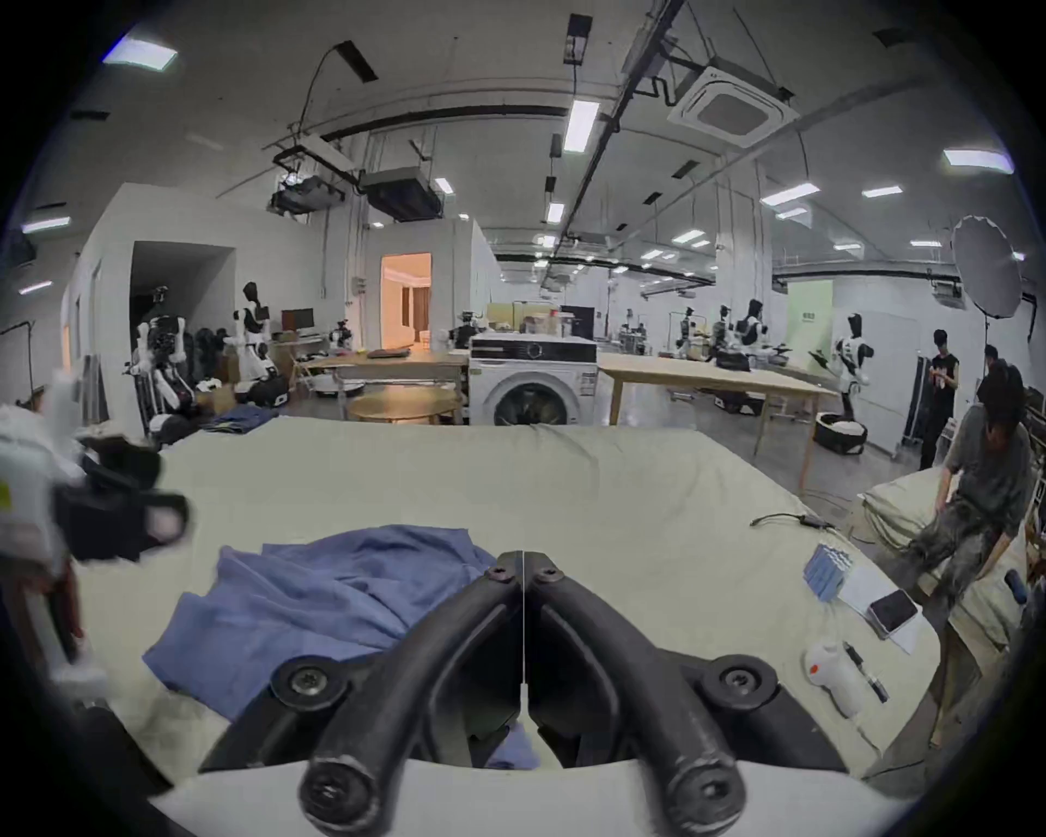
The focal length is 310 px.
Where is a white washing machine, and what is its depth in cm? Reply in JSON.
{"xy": [524, 379], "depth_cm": 137.8}
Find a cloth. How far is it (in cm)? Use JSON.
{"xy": [343, 597], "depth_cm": 30.1}
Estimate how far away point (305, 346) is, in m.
3.95
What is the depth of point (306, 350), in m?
3.91
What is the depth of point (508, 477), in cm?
69.0
